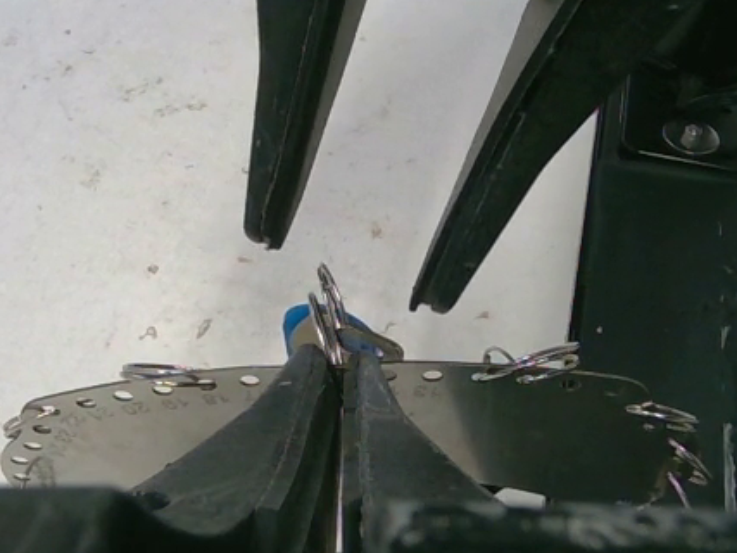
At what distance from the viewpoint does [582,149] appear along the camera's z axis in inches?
16.27

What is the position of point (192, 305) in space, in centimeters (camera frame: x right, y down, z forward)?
(-8.0, 1.3, 34.1)

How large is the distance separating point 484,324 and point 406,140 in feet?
0.42

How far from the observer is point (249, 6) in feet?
1.64

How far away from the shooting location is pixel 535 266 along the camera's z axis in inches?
14.06

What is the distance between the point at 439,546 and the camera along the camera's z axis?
32 mm

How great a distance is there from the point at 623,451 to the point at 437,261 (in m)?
0.07

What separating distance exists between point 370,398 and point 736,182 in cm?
34.8

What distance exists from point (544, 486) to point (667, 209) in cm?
24.4

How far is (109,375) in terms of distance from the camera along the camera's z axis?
1.038 ft

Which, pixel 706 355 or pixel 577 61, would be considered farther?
pixel 706 355

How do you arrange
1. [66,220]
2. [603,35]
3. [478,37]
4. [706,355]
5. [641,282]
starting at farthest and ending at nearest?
[478,37] → [66,220] → [641,282] → [706,355] → [603,35]

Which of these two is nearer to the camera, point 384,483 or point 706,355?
point 384,483

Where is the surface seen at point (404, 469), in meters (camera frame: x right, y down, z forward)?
(0.004, 0.022, 0.084)

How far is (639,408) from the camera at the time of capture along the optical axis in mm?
169

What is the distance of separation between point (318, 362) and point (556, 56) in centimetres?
6.7

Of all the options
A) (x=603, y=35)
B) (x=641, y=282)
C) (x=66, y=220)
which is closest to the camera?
(x=603, y=35)

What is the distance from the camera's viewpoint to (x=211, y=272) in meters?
0.35

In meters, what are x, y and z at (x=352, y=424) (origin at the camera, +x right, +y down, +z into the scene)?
(-0.002, 0.020, 0.103)

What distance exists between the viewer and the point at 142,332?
0.33m

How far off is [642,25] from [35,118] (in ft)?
1.27

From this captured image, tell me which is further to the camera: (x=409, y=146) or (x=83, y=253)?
(x=409, y=146)

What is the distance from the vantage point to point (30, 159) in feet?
1.32
